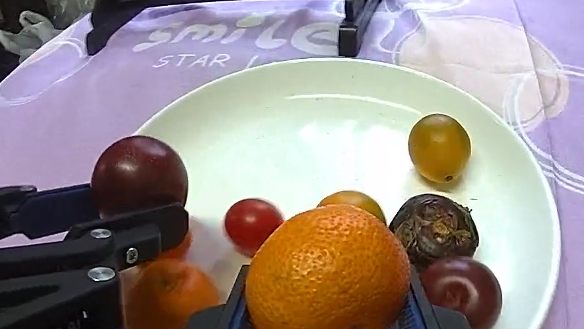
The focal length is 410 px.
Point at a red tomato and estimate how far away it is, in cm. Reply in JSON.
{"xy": [251, 219], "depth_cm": 19.6}
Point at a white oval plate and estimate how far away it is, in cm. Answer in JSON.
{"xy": [292, 133], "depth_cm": 27.5}
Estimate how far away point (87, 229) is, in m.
0.109
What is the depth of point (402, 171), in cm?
24.6
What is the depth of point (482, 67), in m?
0.313
